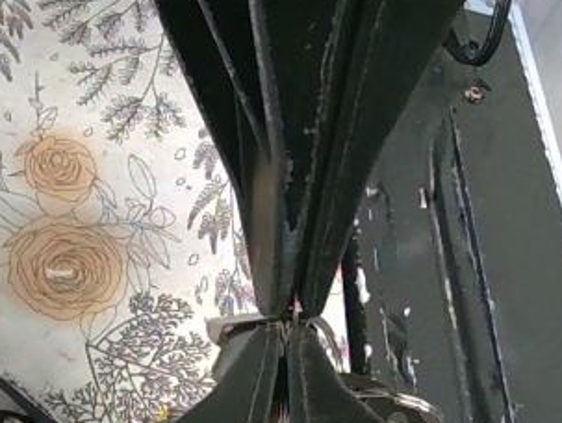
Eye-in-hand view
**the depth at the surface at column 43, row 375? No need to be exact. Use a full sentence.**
The camera sees the surface at column 43, row 375 at a depth of 230 mm.

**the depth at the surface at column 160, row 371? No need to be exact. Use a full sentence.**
The camera sees the surface at column 160, row 371 at a depth of 245 mm.

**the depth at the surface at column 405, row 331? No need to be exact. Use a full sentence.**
The camera sees the surface at column 405, row 331 at a depth of 289 mm.

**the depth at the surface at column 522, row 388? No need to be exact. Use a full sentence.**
The camera sees the surface at column 522, row 388 at a depth of 291 mm.

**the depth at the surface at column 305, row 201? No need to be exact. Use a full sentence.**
The camera sees the surface at column 305, row 201 at a depth of 132 mm.

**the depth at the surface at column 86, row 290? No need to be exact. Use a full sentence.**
The camera sees the surface at column 86, row 290 at a depth of 250 mm.

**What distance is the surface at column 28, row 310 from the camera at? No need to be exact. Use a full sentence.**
From where the picture was taken, the surface at column 28, row 310 is about 239 mm away.

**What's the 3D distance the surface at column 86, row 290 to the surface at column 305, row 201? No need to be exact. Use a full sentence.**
distance from the surface at column 86, row 290 to the surface at column 305, row 201 is roughly 141 mm

